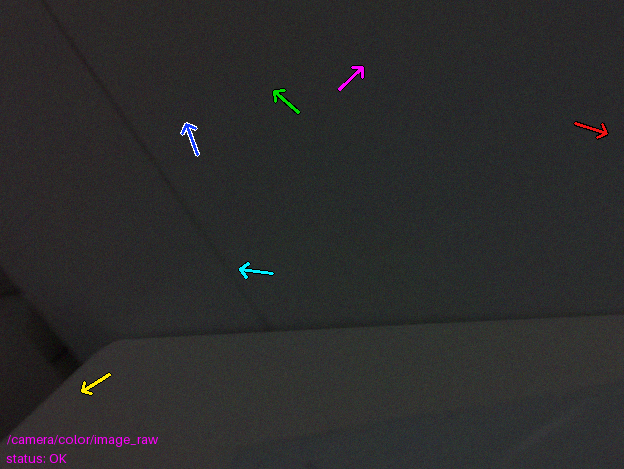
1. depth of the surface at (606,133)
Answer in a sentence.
The surface at (606,133) has a depth from the camera of 33.7cm.
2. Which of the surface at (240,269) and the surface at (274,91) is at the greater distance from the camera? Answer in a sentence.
Comparing the surface at (240,269) with the surface at (274,91), the object at greater depth is the surface at (240,269).
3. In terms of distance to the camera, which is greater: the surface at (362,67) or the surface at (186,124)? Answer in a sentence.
Comparing how far the surface at (362,67) and the surface at (186,124) are from the camera, the farther is the surface at (186,124).
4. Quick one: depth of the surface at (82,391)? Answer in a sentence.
The camera sees the surface at (82,391) at a depth of 74.4cm.
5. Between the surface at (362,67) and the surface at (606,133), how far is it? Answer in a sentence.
The actual distance between the surface at (606,133) and the surface at (362,67) is close to 12.7cm.
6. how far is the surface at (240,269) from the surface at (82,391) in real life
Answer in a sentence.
Measured point to point, the surface at (82,391) and the surface at (240,269) are 26.5cm apart.
